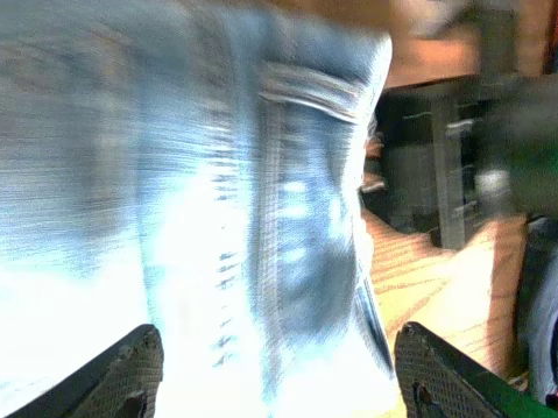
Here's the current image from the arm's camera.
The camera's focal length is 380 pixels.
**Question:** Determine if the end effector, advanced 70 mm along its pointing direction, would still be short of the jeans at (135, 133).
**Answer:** yes

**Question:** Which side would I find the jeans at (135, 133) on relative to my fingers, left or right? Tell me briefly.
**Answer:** To line up with the jeans at (135, 133), the gripper must shift left.

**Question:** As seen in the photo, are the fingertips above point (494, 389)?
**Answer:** Yes.

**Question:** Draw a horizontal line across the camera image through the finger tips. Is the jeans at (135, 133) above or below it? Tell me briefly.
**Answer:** The jeans at (135, 133) appears above the finger tips in the camera image.

